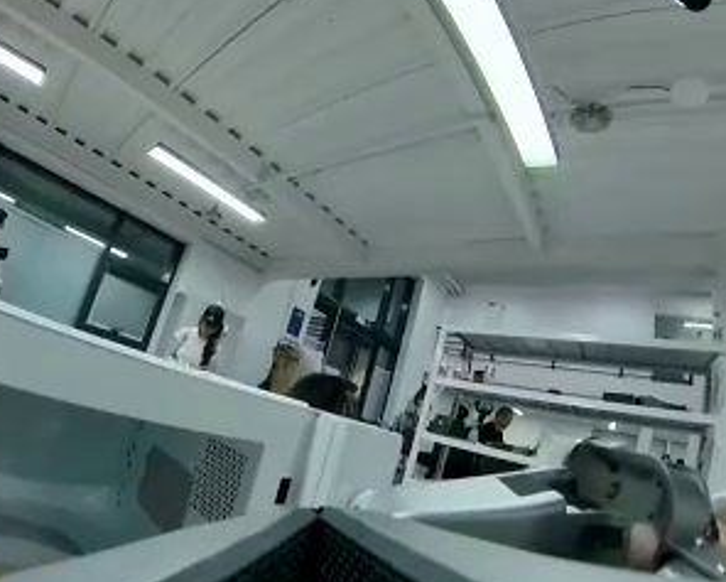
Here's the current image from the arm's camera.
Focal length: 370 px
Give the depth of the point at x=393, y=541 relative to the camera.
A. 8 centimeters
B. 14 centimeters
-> A. 8 centimeters
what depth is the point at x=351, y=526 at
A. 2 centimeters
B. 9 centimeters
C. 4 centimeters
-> B. 9 centimeters
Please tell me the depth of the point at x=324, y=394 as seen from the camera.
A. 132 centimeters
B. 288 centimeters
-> A. 132 centimeters
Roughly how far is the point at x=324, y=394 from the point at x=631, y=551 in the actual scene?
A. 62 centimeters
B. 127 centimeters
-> B. 127 centimeters
